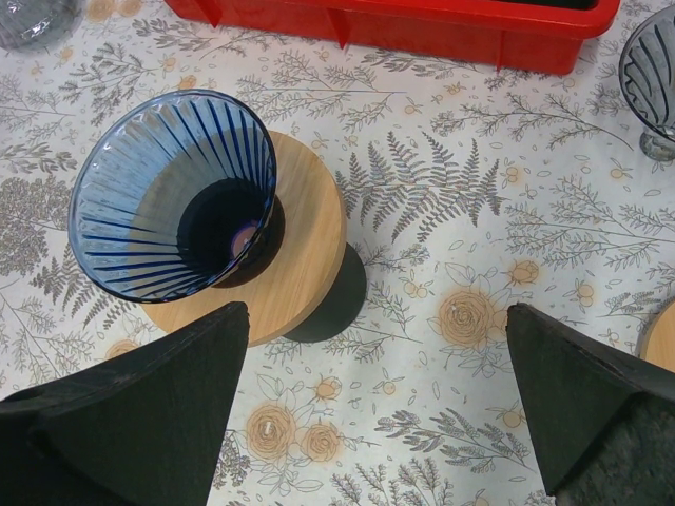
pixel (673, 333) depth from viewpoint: 10.6 inches
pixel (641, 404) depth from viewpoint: 2.7 inches
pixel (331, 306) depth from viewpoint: 12.8 inches
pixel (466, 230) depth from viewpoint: 13.9 inches
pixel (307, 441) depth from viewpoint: 13.4 inches
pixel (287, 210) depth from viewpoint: 9.3 inches
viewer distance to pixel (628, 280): 12.2 inches
